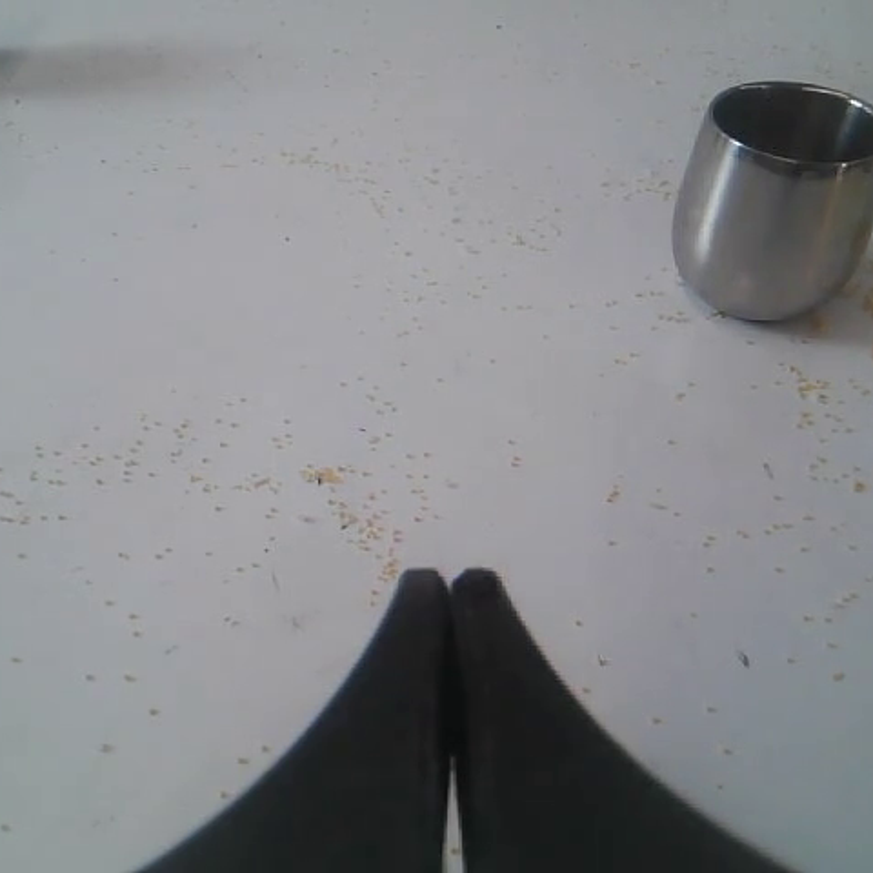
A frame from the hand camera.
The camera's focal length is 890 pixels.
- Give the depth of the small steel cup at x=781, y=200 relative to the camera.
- Roughly 32.5 centimeters.
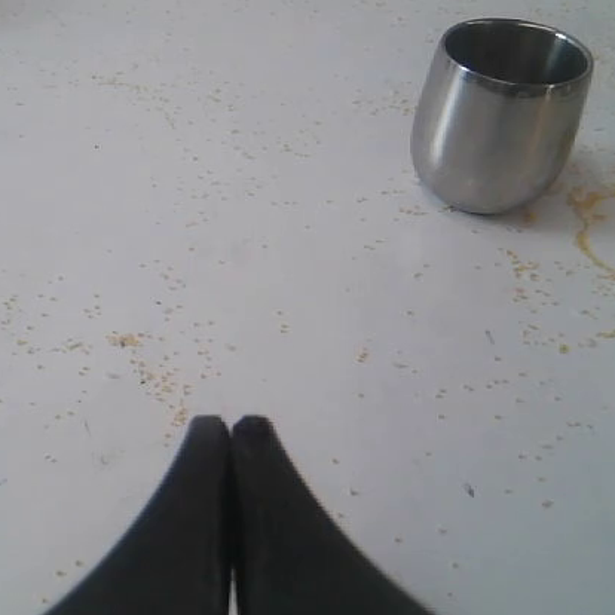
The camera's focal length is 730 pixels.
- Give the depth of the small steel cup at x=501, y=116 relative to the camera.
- Roughly 32.5 centimeters.
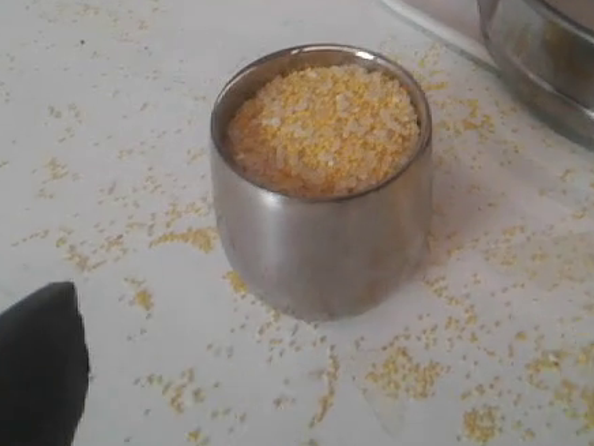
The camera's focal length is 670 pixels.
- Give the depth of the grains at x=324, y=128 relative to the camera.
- Roughly 20.5 centimeters.
